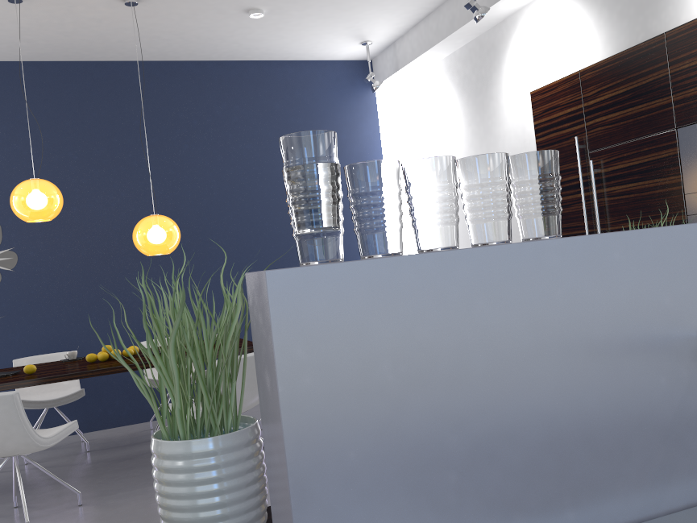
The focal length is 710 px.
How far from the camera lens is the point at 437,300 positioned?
2.86 feet

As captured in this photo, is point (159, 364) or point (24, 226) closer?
point (159, 364)

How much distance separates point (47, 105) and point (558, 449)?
22.1ft

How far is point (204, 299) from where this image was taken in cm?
710

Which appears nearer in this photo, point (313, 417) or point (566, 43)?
point (313, 417)

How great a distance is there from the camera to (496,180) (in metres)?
0.93

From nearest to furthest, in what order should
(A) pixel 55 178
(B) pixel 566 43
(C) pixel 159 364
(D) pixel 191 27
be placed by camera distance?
1. (C) pixel 159 364
2. (B) pixel 566 43
3. (D) pixel 191 27
4. (A) pixel 55 178

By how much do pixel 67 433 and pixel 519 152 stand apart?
13.4 ft

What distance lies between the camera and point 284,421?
80 cm

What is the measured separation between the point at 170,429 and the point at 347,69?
7187 mm

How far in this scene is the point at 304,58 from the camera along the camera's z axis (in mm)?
7519

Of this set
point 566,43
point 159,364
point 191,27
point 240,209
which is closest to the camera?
point 159,364

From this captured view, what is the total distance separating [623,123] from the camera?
481 centimetres

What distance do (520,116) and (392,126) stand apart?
2.50 metres

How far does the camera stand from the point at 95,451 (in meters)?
5.84

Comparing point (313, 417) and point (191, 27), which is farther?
point (191, 27)

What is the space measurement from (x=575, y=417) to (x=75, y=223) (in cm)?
646

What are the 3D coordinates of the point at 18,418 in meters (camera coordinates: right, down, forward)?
(-1.82, 0.87, 3.94)

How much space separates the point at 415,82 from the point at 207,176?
95.4 inches

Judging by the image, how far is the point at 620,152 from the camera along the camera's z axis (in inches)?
191

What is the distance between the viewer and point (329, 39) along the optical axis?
275 inches

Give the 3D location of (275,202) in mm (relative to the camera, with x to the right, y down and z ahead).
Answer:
(-761, -610, 7405)

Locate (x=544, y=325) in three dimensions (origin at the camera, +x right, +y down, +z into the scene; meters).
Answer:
(0.25, 0.08, 0.93)
